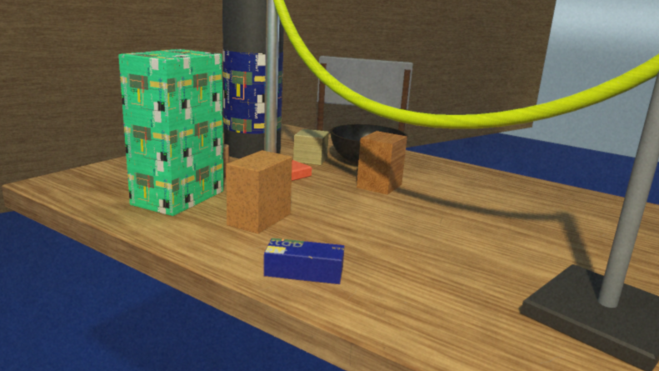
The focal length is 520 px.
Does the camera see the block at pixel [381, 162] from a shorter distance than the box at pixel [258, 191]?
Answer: No.
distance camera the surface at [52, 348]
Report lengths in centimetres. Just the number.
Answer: 166.5
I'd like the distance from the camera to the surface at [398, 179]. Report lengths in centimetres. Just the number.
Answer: 69.9
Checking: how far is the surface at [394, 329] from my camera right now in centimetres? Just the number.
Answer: 39.5
